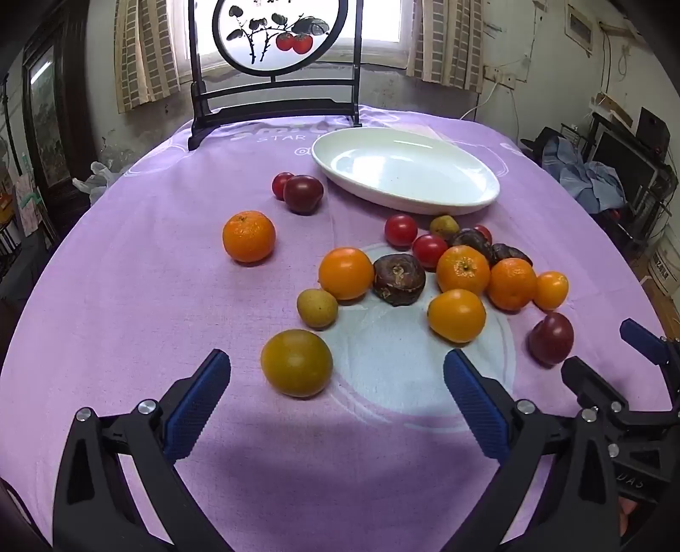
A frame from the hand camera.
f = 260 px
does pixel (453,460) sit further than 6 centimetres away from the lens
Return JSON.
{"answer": true}

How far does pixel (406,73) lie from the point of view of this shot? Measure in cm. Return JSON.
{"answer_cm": 84.6}

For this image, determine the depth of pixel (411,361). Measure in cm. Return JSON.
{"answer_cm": 16.1}

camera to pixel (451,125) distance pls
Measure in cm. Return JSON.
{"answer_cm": 52.0}

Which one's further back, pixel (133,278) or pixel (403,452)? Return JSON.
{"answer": "pixel (133,278)"}

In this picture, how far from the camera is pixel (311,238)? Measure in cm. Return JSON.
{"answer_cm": 24.0}

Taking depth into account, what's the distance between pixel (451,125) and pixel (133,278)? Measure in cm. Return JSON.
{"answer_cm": 69.3}

